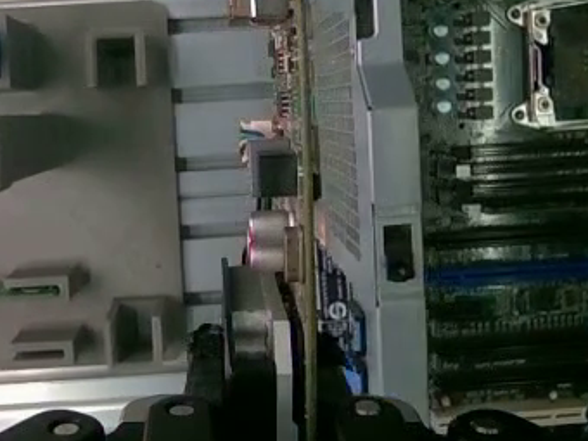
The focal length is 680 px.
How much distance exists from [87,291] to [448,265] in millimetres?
207

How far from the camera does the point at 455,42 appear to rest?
1.236 ft

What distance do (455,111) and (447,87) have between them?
16 mm

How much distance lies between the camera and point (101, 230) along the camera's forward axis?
38.8 cm

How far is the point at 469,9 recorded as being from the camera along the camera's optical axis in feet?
1.230

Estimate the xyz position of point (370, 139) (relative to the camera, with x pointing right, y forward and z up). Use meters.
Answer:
(0.025, 0.230, 0.028)

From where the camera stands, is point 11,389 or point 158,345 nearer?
point 158,345

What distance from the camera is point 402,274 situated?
0.786 feet

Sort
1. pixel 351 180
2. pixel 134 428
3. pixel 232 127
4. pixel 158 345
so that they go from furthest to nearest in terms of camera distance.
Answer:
pixel 232 127, pixel 158 345, pixel 351 180, pixel 134 428

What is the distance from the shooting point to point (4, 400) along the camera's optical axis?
1.326ft

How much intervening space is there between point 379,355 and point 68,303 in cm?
21.7

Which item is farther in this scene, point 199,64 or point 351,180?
point 199,64

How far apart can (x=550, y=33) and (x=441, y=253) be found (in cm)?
13.6

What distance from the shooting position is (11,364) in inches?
14.76

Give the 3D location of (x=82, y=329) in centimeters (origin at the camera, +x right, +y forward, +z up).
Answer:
(-12.3, 39.2, -6.3)

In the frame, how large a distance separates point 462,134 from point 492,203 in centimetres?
4.2

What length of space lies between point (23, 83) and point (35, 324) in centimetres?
13.9

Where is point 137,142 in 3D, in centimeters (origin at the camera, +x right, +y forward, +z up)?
(-9.0, 38.2, 4.5)

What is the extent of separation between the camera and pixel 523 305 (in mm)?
406

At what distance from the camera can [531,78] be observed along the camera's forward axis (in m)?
0.382

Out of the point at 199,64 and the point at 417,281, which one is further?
the point at 199,64

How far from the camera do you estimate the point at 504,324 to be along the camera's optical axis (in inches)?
16.03

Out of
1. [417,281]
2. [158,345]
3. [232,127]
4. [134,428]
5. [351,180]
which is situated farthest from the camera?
[232,127]
